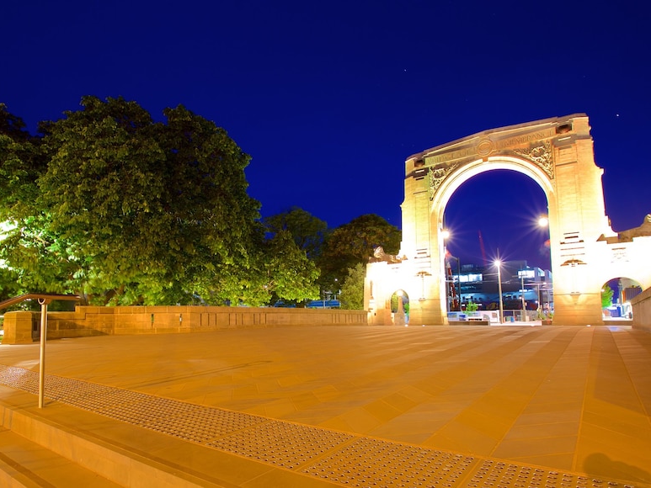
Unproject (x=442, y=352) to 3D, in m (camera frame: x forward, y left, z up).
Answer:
(7.74, -1.98, -1.87)

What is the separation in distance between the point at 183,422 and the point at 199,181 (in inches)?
563

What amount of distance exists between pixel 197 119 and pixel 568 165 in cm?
2224

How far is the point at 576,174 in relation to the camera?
27.5 metres

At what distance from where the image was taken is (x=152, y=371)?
5.88m

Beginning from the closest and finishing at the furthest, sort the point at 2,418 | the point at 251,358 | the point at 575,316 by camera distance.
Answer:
the point at 2,418
the point at 251,358
the point at 575,316

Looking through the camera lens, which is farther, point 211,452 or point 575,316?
point 575,316

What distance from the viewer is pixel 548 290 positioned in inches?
2696

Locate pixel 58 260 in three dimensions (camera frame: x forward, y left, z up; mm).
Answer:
(14874, 9375, -579)

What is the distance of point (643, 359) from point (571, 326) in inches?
589

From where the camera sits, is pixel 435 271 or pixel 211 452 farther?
pixel 435 271

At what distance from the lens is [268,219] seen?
145 feet

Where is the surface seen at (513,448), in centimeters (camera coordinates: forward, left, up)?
(273, -111, -122)

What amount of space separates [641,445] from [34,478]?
374cm

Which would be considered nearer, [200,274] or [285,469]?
[285,469]

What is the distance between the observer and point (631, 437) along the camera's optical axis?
2898 millimetres

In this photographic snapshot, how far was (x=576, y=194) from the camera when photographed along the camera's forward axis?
1083 inches

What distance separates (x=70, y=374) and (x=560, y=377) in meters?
5.99

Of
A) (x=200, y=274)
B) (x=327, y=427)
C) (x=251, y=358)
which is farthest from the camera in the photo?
(x=200, y=274)

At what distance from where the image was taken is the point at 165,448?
110 inches

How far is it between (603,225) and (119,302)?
1031 inches

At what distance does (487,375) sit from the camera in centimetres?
521

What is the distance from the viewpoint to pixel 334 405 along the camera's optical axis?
12.7 feet
